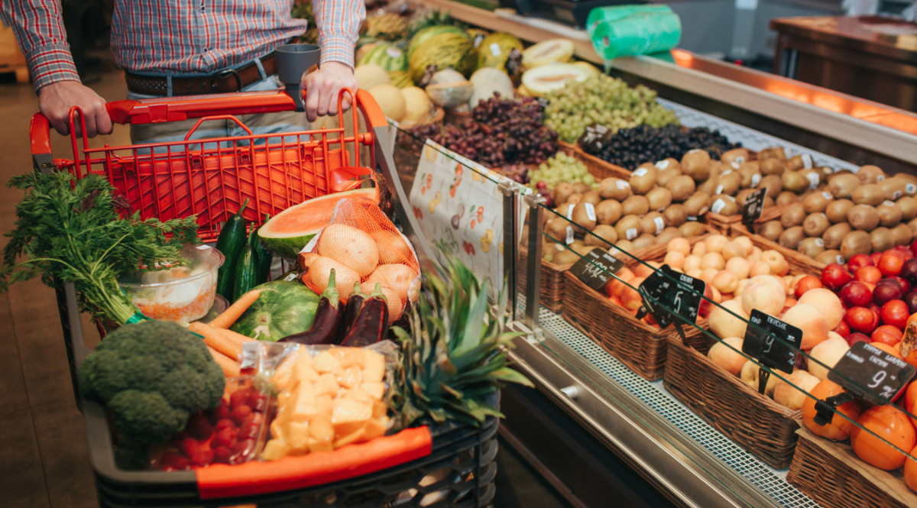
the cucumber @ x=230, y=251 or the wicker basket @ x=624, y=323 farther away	wicker basket
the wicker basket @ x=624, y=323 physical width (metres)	0.3
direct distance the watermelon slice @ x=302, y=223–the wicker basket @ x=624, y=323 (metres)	0.7
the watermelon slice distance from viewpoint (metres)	1.4
